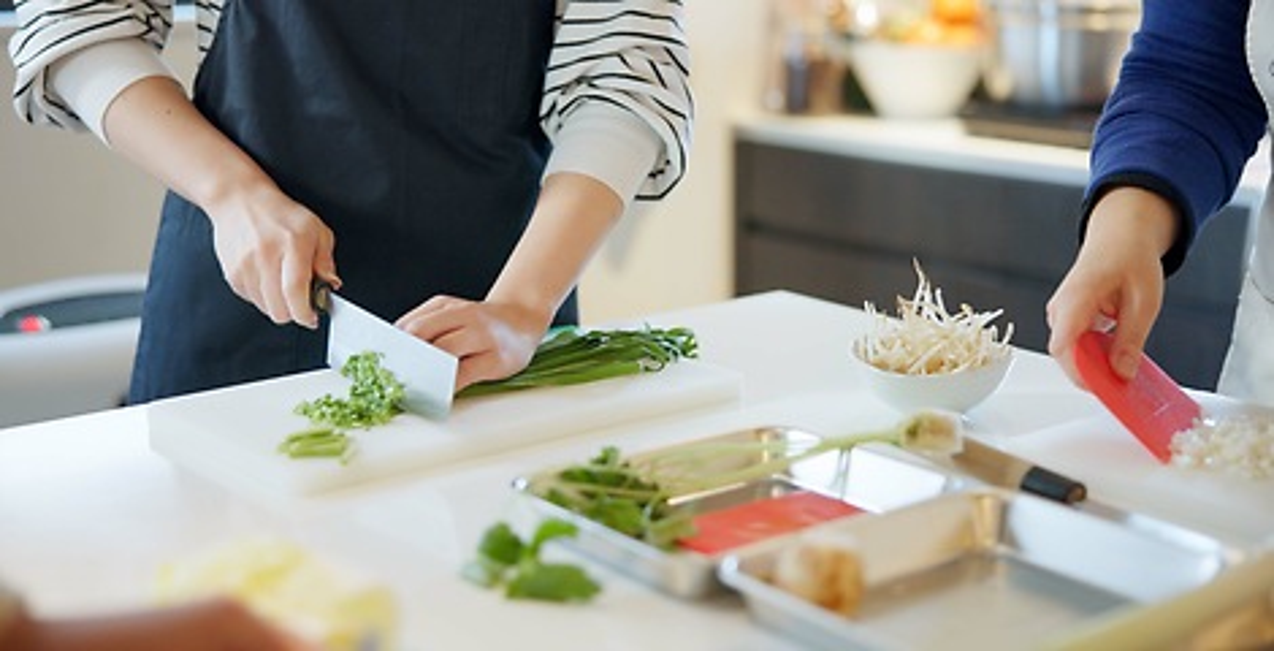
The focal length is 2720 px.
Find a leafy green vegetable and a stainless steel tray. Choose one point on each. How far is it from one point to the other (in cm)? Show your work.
Leafy green vegetable: at (708, 467), depth ≈ 192.0 cm
Stainless steel tray: at (803, 476), depth ≈ 192.8 cm
Gap across the image ≈ 6.8 cm
Depth gap = 192.8 - 192.0 = 0.8 cm
Total distance = sqrt(gap across the image^2 + depth gap^2) = sqrt(6.8^2 + 0.8^2) = 6.8 cm
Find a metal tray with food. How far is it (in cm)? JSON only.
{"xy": [727, 497], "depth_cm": 189.8}
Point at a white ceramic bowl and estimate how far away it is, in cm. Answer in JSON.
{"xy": [933, 386], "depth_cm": 206.7}
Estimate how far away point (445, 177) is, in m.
2.39
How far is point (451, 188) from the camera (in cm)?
239.7
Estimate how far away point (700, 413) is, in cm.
212.5
